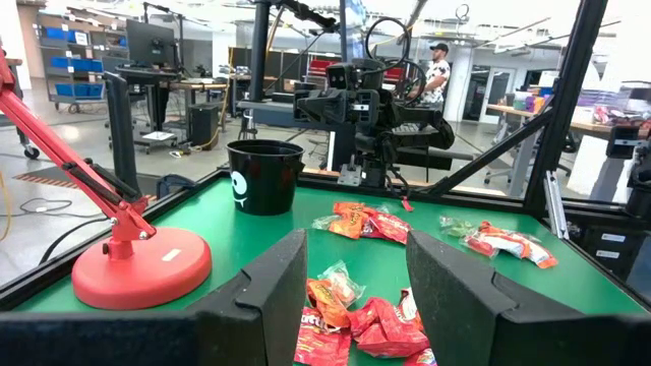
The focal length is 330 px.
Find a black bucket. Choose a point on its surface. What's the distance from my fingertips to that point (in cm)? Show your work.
Where the fingertips would meet: pixel (359, 243), depth ≈ 11.0 cm
Black bucket: pixel (268, 166), depth ≈ 56.1 cm
Ahead = object depth - fingertip depth = 56.1 - 11.0 = 45.1 cm
Right of the fingertips ≈ -11.3 cm
Down from the fingertips ≈ -5.3 cm
Straight-line distance = √(ahead² + right² + down²) = √(45.1² + (-11.3)² + (-5.3)²) = 46.8 cm
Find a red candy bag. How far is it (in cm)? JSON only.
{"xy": [323, 344], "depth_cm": 30.9}
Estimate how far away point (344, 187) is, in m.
0.768
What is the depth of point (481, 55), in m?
4.592
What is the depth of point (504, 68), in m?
4.603
